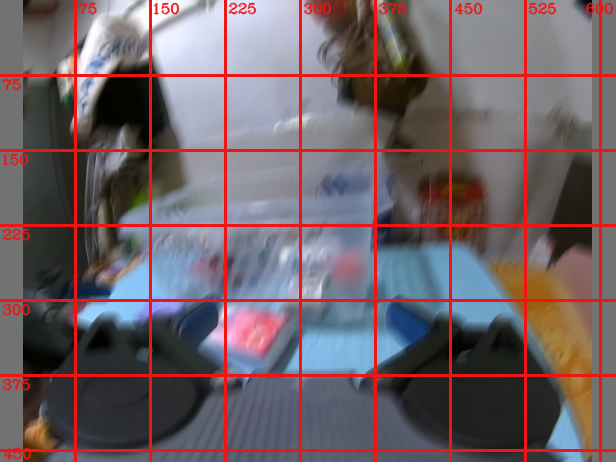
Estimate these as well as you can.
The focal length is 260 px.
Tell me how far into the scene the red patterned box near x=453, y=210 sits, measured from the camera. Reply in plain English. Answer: 883 mm.
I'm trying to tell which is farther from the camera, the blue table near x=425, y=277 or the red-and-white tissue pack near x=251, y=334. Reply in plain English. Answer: The blue table is further away.
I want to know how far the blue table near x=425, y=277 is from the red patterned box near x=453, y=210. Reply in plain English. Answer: It comes to 733 mm.
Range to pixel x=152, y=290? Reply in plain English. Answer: Estimated at 351 mm.
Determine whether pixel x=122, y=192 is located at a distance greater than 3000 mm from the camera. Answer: nope
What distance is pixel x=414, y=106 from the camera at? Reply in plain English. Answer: That's 826 mm.
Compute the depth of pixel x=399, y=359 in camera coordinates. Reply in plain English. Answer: Estimated at 64 mm.
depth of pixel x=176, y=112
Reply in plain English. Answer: About 1062 mm.
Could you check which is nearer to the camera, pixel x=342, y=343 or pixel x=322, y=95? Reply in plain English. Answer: Pixel x=342, y=343, it seems.
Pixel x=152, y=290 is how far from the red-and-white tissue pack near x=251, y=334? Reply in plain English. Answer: ~235 mm
